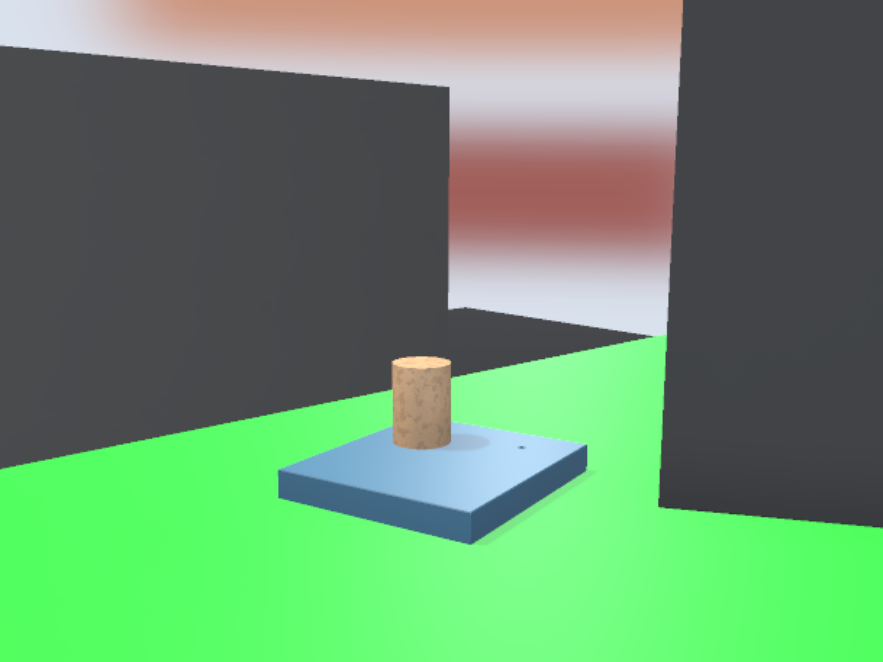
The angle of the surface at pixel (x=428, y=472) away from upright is 90°.
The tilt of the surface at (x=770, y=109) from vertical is 0°.
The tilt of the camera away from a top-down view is 80°.
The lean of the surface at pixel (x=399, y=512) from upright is 0°.
